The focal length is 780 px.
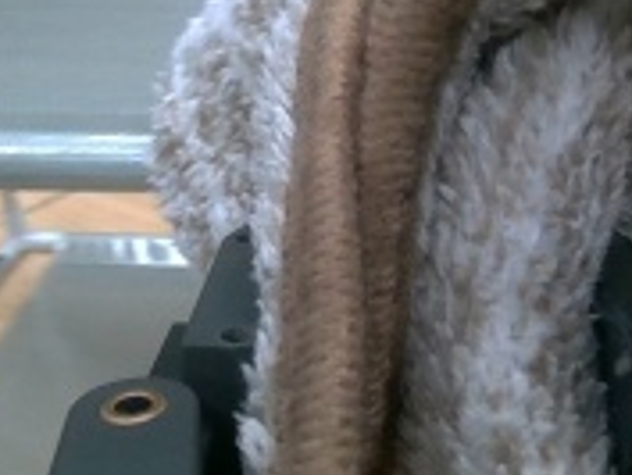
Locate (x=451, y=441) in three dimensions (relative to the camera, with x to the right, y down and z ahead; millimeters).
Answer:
(13, 20, 74)

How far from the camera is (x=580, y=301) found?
7.7 centimetres

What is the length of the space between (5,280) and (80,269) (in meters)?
0.041

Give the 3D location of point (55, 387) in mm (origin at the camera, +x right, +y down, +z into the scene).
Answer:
(-122, 71, 372)

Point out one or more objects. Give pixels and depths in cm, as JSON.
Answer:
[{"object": "slipper", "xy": [533, 169], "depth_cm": 7.6}]

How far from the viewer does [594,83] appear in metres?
0.077

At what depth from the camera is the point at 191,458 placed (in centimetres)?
6.5

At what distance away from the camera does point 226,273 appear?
0.294ft

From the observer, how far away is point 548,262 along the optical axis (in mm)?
75

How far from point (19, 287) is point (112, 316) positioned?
0.065 metres

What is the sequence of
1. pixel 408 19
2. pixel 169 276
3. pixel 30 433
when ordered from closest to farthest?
pixel 408 19
pixel 30 433
pixel 169 276

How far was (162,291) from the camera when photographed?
0.431 metres

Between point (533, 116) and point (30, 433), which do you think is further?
point (30, 433)

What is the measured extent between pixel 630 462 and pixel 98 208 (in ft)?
1.554

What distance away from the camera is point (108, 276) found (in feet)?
1.463

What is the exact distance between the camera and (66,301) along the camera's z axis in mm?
428
